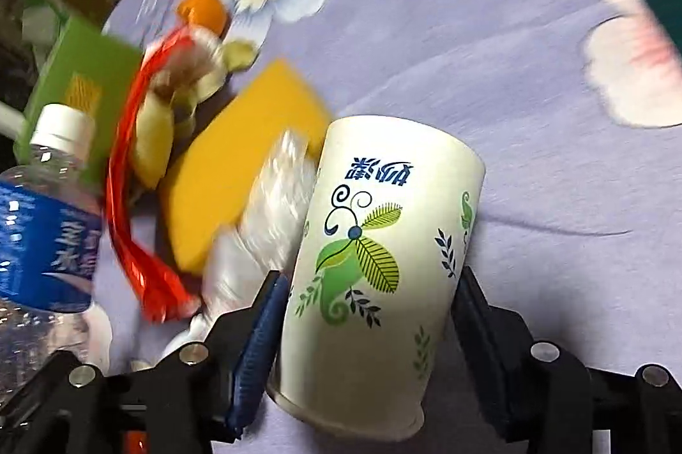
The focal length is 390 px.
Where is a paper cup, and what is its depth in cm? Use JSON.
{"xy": [391, 211], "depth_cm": 9.8}
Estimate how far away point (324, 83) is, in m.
0.23
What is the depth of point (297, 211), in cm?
14.3
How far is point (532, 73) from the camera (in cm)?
17.6
